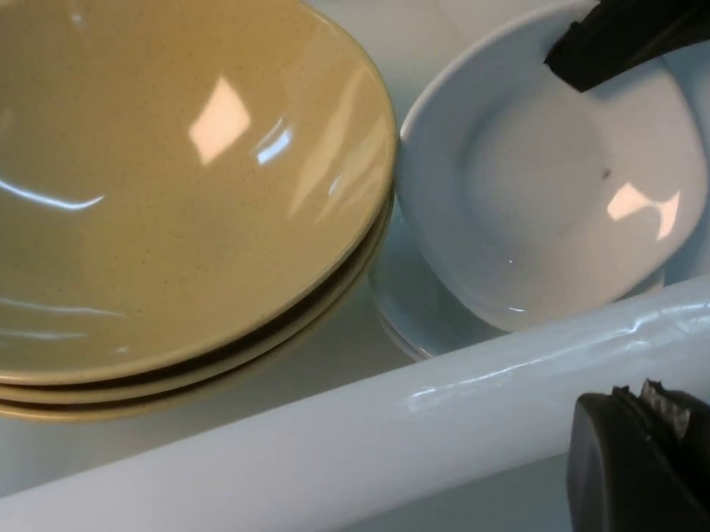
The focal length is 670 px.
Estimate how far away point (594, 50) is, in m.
0.263
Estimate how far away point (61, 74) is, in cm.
31.9
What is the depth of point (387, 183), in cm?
25.4
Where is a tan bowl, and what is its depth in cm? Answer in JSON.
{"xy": [150, 137], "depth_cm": 33.8}
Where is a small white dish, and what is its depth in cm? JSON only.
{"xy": [551, 176], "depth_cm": 30.3}
